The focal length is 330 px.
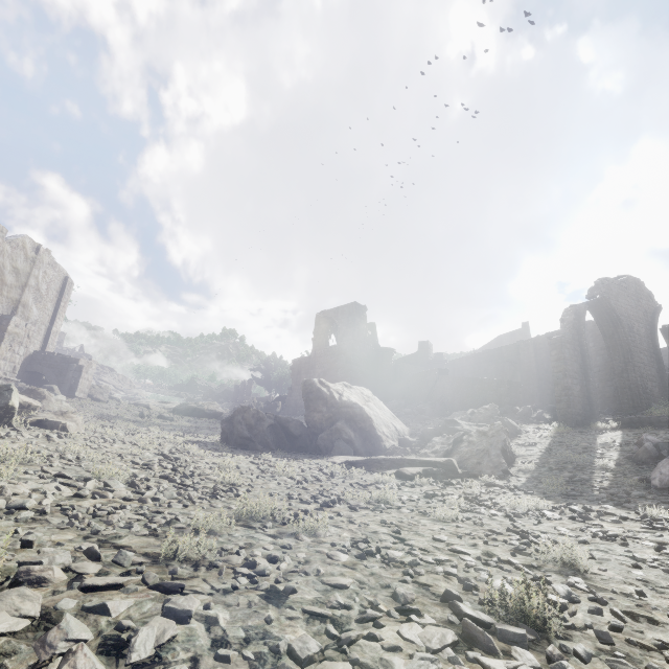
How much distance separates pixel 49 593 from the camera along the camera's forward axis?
4.72 ft

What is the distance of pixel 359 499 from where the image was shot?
4.80 meters

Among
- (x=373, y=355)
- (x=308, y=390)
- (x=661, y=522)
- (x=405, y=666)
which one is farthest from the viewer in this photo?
(x=373, y=355)

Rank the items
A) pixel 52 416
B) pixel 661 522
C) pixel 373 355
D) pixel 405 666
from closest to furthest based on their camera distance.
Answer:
pixel 405 666
pixel 661 522
pixel 52 416
pixel 373 355

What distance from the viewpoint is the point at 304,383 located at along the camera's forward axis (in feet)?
50.0

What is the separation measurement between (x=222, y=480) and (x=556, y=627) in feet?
16.0

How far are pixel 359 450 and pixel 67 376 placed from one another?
23.7 meters

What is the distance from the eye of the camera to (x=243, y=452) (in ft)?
40.0

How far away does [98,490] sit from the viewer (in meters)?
3.26

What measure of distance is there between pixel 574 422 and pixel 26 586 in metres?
16.4

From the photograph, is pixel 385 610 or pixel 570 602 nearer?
pixel 385 610

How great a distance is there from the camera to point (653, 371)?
16.7 meters

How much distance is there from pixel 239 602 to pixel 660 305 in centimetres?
2487

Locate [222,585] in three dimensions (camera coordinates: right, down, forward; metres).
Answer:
(-0.58, 1.30, 1.72)

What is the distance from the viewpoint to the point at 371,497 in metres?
5.26

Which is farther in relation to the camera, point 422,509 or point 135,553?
point 422,509

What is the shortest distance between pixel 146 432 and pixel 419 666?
1549 centimetres

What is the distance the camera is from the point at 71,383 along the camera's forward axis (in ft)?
82.2

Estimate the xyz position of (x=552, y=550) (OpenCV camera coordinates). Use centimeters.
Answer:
(182, 180, 279)

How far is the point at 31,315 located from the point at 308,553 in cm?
3083

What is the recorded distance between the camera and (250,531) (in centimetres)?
275

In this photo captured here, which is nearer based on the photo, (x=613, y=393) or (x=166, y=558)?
(x=166, y=558)

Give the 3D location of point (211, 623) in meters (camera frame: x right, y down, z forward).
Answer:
(-0.51, 1.19, 1.38)
